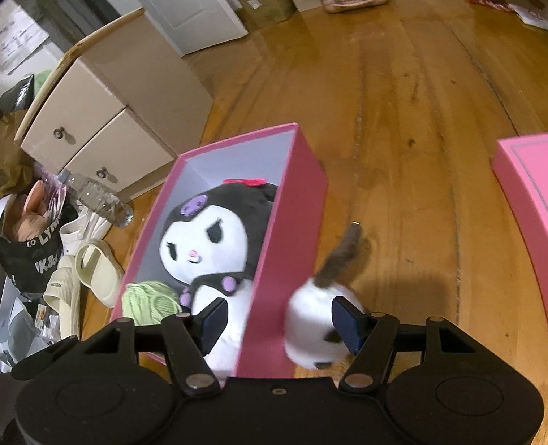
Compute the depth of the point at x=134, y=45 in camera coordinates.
It's 43.5 cm away.
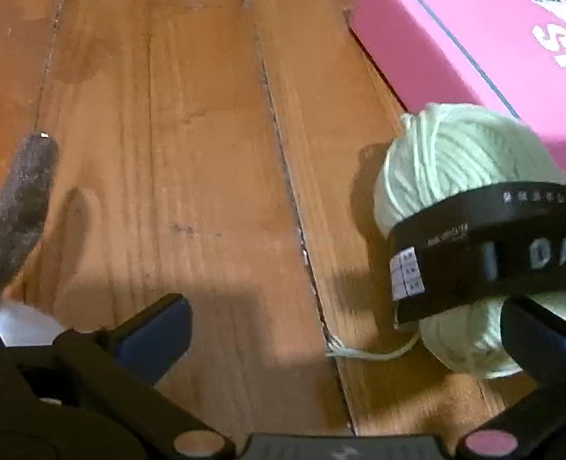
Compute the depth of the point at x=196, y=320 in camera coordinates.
It's 21.1 cm away.
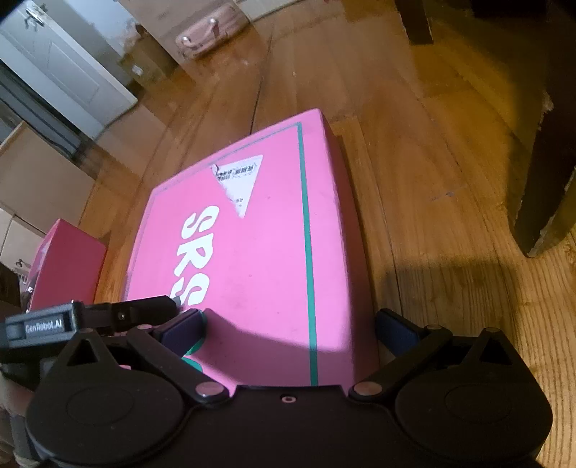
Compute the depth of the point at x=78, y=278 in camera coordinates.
It's 32.6 cm away.
